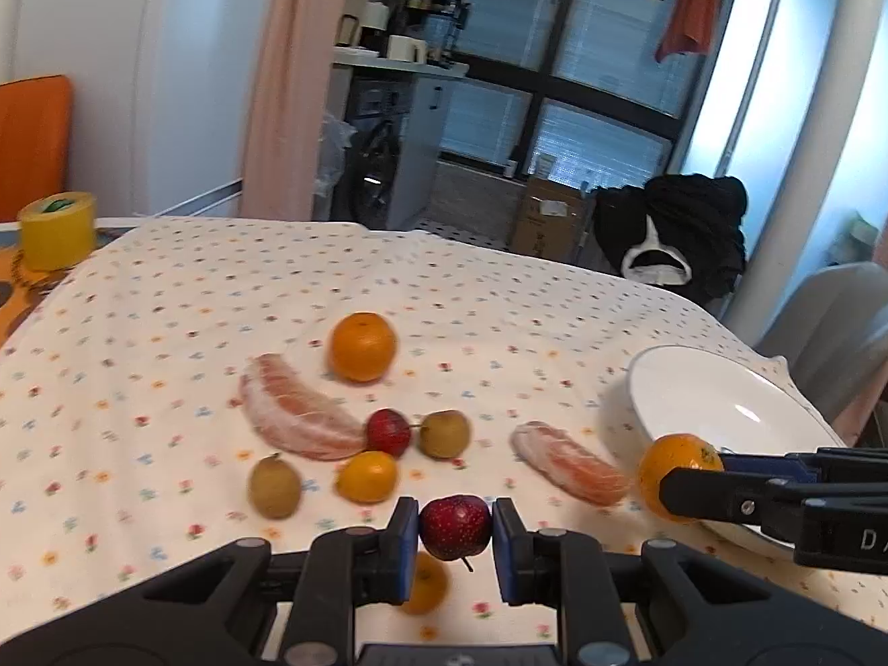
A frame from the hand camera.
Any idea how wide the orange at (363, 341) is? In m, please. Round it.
0.04 m.
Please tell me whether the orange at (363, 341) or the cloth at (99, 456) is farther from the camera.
The orange.
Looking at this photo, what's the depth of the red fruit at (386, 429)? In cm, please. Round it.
25 cm.
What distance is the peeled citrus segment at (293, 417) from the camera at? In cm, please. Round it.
24 cm.
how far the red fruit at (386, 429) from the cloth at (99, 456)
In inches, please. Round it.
6 in.
